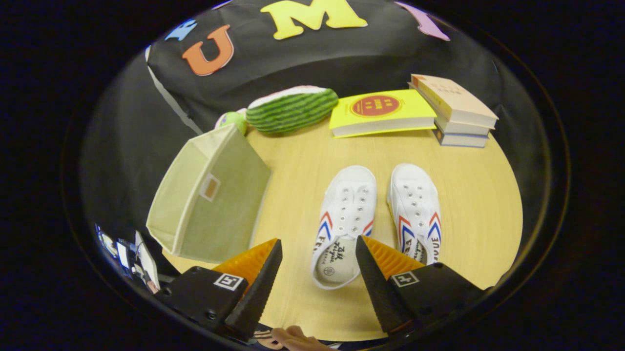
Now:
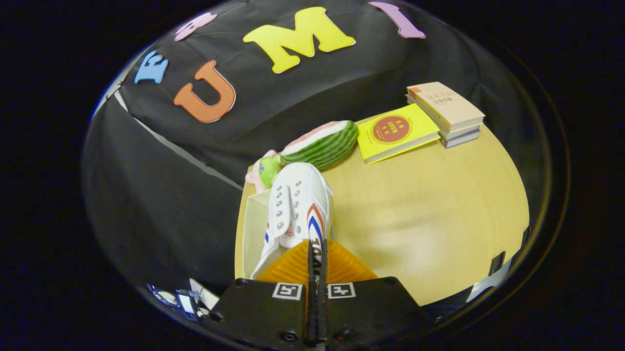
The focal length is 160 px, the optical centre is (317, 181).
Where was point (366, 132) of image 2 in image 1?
[346, 105]
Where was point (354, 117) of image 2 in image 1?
[340, 92]
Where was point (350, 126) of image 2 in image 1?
[327, 93]
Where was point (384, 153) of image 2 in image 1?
[356, 127]
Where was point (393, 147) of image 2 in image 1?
[370, 121]
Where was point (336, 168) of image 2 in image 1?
[299, 136]
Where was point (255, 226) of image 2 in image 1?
[181, 174]
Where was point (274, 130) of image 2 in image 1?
[257, 92]
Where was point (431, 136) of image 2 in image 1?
[423, 121]
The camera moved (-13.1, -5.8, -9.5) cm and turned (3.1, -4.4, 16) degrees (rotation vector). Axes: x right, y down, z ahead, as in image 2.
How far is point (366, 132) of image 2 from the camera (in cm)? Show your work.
Same point in image 1: (346, 105)
Lens distortion: too large to triangulate
Estimated depth ≈ 52.9 cm
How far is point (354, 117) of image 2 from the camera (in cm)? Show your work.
Same point in image 1: (340, 92)
Lens distortion: too large to triangulate
Estimated depth ≈ 67.3 cm
